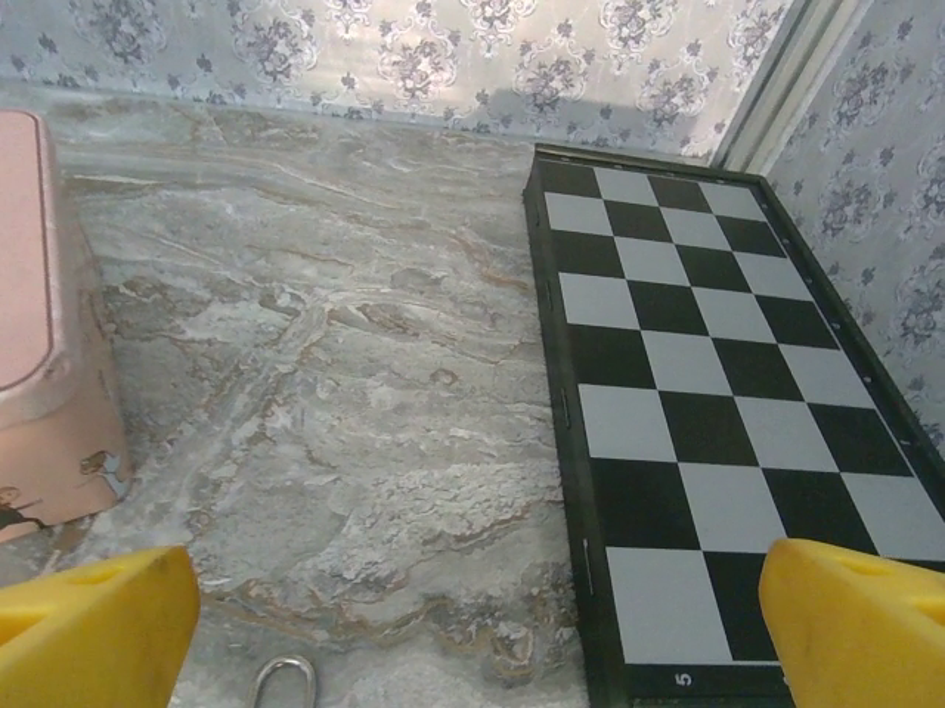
Prompt: How far apart are the fingertips and the chessboard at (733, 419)?
Response: About 21.7 centimeters.

